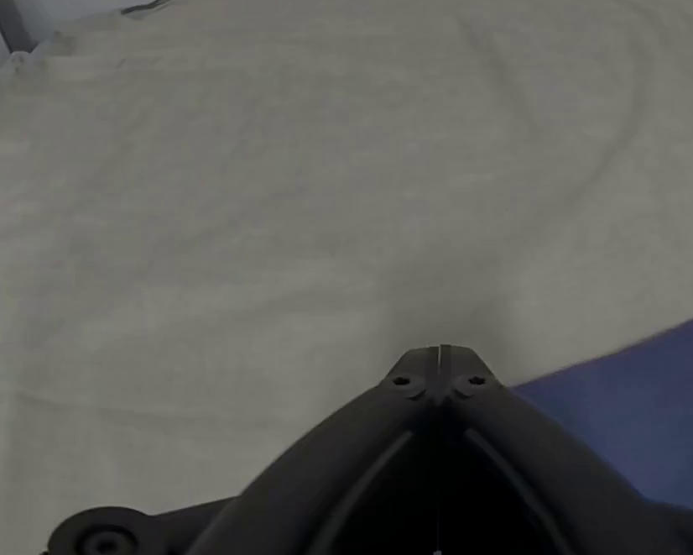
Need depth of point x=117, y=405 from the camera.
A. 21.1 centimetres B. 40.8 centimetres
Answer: A.
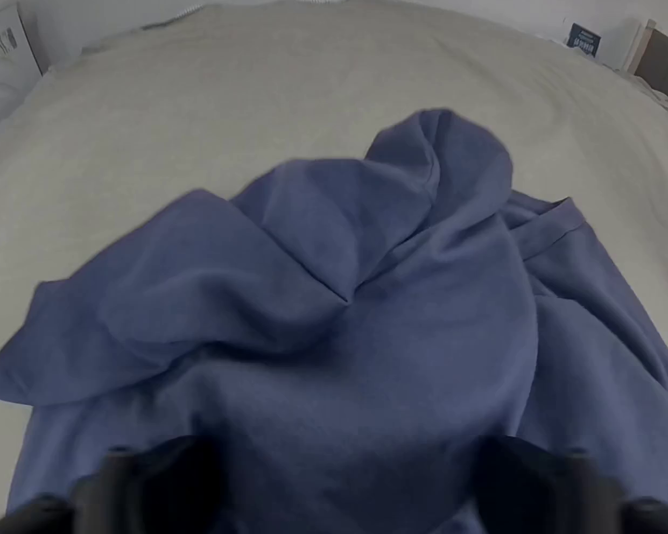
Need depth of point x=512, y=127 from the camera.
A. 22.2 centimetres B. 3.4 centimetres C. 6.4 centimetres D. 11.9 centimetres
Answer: A.
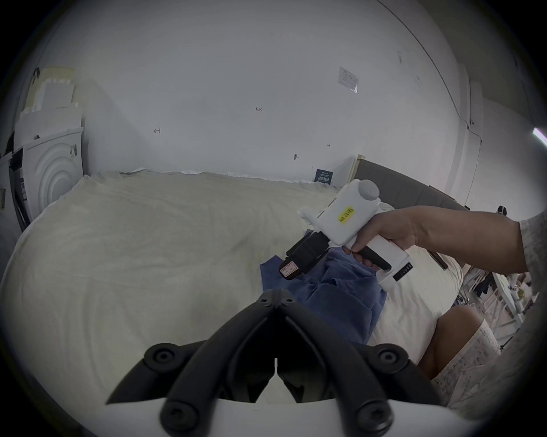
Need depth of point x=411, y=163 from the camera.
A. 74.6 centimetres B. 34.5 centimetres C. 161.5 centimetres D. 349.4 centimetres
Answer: C.
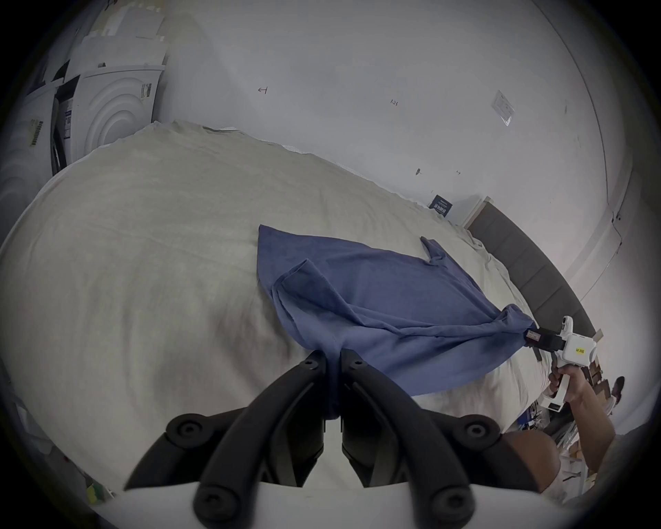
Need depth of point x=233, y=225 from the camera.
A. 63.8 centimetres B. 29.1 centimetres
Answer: B.
